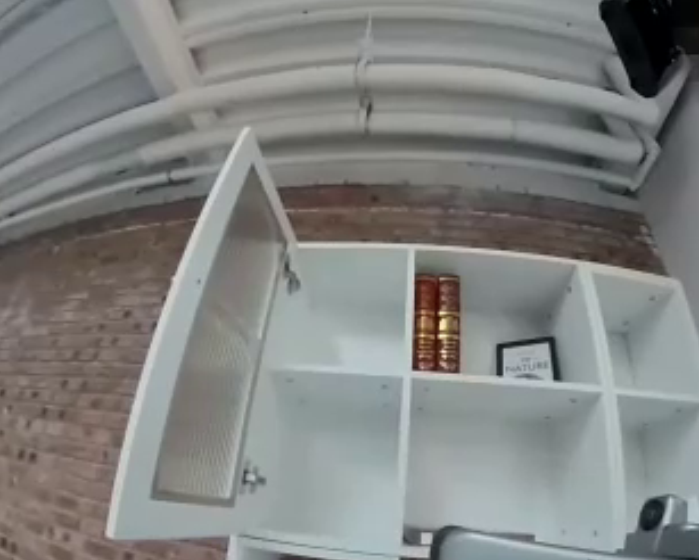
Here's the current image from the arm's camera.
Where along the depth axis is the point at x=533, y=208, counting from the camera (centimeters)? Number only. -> 129
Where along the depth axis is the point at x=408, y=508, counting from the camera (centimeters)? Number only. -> 64
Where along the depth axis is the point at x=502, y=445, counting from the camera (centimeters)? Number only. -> 70
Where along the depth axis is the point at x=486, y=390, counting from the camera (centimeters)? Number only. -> 61
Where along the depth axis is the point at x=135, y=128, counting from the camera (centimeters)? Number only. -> 124
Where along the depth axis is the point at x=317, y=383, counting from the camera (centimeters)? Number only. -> 67
